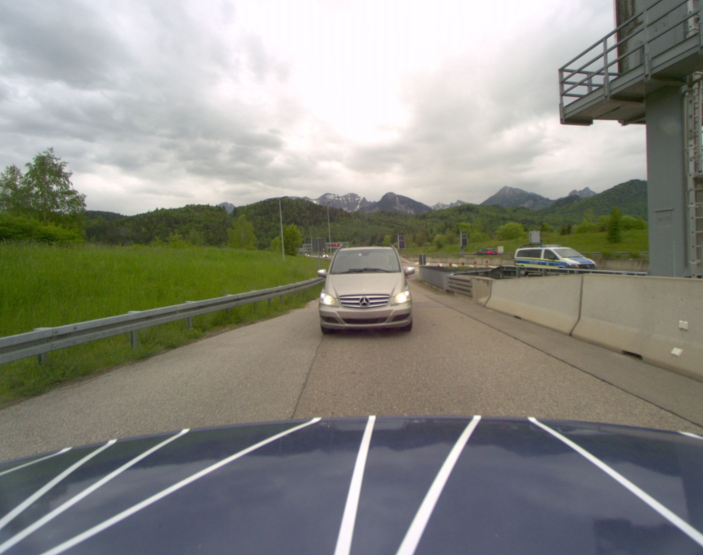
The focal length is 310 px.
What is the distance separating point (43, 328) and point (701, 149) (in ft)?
42.8

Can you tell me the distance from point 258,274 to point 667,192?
613 inches

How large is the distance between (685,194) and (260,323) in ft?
32.8

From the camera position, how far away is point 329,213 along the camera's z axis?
50700 millimetres

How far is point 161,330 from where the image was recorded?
602 centimetres

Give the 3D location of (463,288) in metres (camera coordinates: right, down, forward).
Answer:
(4.26, 0.41, 11.47)

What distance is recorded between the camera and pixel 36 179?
31.5 m

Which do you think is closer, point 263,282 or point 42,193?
point 263,282

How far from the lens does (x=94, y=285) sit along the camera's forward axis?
881 cm

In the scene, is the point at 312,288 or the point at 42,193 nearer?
the point at 312,288

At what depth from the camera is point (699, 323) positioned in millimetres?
3426

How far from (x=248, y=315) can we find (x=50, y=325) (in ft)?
12.9

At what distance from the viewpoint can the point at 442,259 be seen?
152 feet

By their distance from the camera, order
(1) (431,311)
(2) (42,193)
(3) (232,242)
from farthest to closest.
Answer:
(3) (232,242)
(2) (42,193)
(1) (431,311)

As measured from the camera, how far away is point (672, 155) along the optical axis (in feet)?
18.8

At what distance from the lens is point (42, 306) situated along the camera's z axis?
722 centimetres

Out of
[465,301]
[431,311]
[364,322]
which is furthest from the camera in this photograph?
[465,301]

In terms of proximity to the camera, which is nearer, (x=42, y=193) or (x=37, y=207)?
(x=37, y=207)

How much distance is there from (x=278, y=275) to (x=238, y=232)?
46951mm

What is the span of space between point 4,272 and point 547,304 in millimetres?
12867

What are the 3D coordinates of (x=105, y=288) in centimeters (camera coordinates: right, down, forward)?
(-655, 28, 890)

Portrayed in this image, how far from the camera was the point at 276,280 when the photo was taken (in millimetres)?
16303

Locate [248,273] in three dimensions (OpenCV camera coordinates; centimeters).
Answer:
(-514, -25, 1634)
